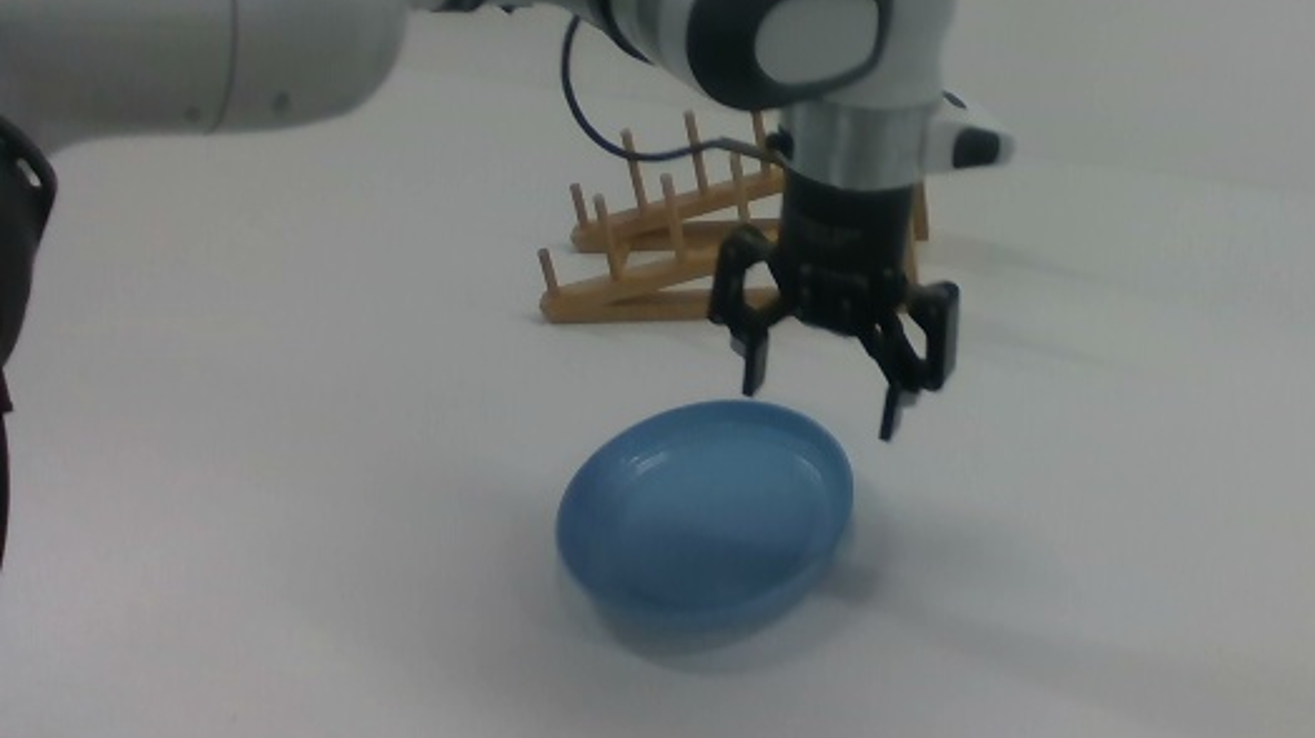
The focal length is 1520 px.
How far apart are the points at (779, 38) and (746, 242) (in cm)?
20.7
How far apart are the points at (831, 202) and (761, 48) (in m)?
0.14
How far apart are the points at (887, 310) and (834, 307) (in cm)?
3.2
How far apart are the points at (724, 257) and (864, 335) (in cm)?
9.5
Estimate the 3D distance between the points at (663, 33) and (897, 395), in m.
0.28
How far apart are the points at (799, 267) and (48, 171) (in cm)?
44.0
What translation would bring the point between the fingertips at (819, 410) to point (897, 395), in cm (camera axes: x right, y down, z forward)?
4.5, -1.4, -3.5
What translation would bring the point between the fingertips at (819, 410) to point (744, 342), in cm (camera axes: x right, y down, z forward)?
-4.5, -4.2, -1.2
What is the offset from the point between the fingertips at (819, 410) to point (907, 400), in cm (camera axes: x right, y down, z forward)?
5.1, -1.1, -3.6
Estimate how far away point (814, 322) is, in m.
0.89
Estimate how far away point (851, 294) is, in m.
0.86
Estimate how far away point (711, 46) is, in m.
0.71
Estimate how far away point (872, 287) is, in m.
0.86
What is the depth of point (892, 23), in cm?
76.4
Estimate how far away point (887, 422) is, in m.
0.89
